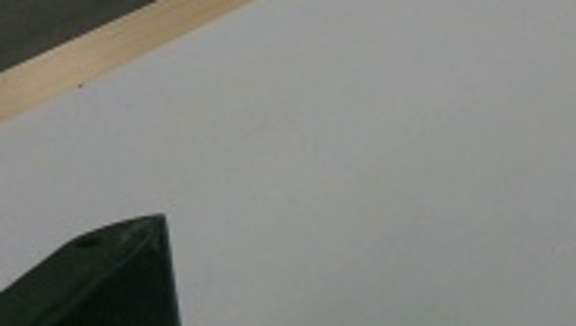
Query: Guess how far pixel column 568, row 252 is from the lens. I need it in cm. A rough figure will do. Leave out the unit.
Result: 23
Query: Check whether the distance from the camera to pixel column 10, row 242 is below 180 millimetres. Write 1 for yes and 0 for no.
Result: 0
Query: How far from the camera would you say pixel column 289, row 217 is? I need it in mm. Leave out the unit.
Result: 282
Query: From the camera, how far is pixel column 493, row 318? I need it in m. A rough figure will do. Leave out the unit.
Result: 0.22
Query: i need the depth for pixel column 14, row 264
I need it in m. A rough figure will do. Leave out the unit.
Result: 0.30
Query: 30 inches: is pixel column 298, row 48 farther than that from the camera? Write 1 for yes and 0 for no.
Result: 0
